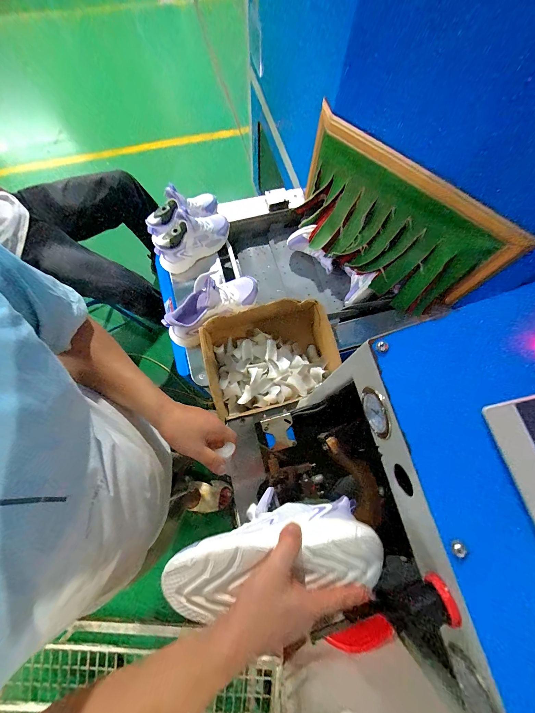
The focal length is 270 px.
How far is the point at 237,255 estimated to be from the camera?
96.2 cm

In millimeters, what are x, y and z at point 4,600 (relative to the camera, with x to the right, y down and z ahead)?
(-200, 186, 208)

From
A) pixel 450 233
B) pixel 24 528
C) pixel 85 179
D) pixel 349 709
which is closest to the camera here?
pixel 24 528

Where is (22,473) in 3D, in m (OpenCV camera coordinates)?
(-0.208, 0.099, 0.232)

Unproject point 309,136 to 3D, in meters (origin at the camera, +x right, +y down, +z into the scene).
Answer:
(0.128, -0.667, 0.829)

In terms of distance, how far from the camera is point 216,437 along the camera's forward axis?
43.4 centimetres

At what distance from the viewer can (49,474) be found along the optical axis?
0.836 feet

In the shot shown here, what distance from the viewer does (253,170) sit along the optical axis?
172.8 centimetres

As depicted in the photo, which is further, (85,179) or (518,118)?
(85,179)

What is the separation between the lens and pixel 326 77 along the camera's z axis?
67.0cm

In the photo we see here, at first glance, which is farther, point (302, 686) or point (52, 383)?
point (302, 686)

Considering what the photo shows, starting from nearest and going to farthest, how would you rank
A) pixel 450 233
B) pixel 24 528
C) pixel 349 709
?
pixel 24 528 < pixel 450 233 < pixel 349 709

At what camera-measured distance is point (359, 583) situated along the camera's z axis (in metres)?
0.340

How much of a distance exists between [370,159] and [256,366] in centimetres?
57.3

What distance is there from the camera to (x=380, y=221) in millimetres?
744

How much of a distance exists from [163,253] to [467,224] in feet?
2.516

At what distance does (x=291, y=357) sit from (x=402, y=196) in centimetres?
48.5

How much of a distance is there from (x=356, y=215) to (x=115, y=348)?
28.41 inches

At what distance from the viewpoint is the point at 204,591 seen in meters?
0.340

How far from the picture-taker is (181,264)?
84.2cm

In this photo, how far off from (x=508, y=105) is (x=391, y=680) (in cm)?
135.1

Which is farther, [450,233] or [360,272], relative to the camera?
[360,272]

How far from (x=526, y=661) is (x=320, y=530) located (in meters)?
0.200
